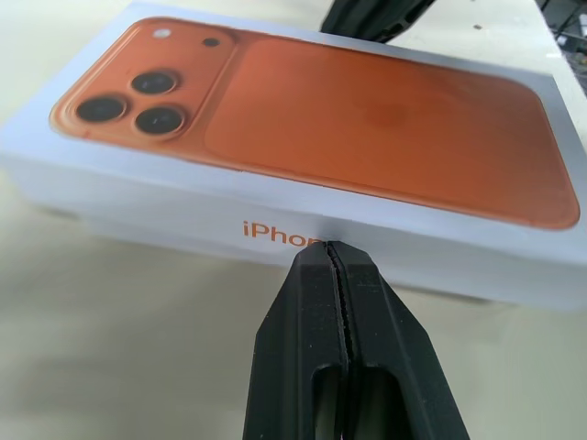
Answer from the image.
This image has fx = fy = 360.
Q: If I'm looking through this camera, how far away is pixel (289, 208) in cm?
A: 8.9
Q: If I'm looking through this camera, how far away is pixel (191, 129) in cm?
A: 10.2
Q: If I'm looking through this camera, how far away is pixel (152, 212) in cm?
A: 10.0
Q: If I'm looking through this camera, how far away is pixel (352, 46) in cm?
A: 13.9
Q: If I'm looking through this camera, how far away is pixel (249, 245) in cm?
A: 10.6
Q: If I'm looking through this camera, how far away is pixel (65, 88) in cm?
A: 10.9
